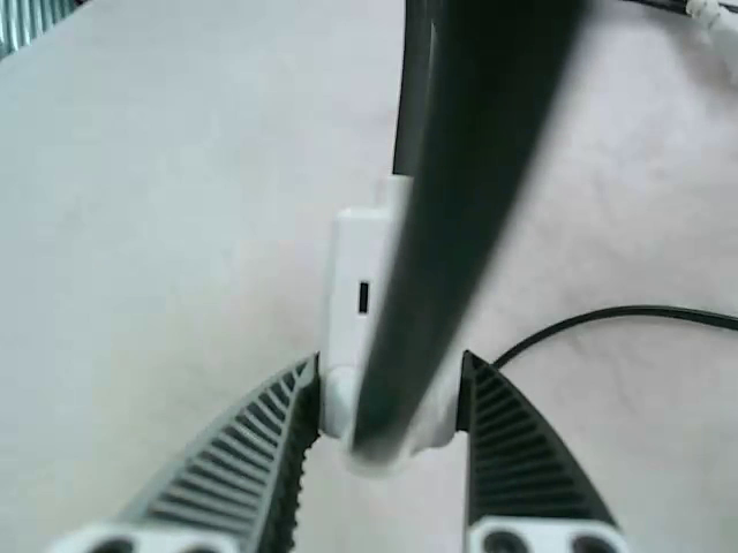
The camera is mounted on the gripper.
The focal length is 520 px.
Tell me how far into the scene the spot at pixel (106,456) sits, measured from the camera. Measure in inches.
11.0in
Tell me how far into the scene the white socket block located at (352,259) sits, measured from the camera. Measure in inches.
4.6in
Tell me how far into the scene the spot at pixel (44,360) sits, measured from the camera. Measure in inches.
12.3in
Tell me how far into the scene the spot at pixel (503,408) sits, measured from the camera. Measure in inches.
4.2in
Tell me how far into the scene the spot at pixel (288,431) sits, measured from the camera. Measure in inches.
3.8in
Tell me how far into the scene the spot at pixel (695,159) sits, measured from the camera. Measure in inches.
8.3in
